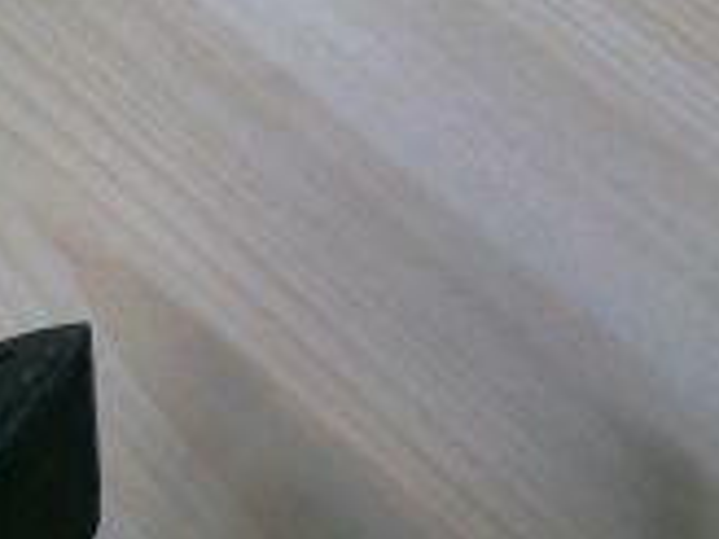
Question: What is the depth value of the surface at (x=317, y=63) (cm)? A rough figure will do.
Answer: The depth is 14 centimetres.

Question: Can you tell how far the surface at (x=190, y=436) is from the camera (cm)? A rough figure will do.
Answer: Maybe 12 centimetres.

Question: Estimate the camera's range to the surface at (x=168, y=133). [cm] A rough figure will do.
Answer: The camera is 13 centimetres from the surface at (x=168, y=133).

Question: please estimate depth for the surface at (x=331, y=89)
[cm] A rough figure will do.
Answer: Looks like 14 centimetres.

Question: What's the camera depth reading for the surface at (x=523, y=287) (cm)? A rough figure will do.
Answer: 13 centimetres, roughly.

Question: what is distance of the surface at (x=589, y=304) to the camera
[cm] A rough figure will do.
Answer: Close to 12 centimetres.

